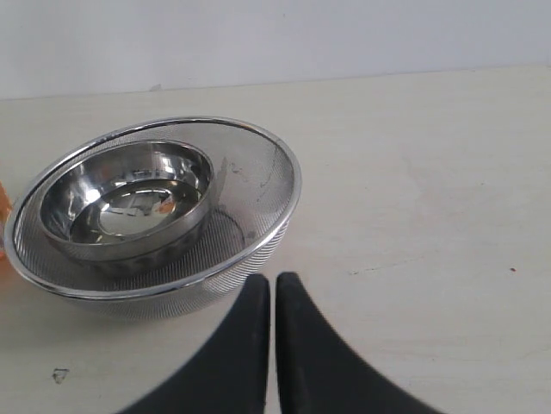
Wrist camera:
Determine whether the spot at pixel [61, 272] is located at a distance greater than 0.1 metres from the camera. Yes.
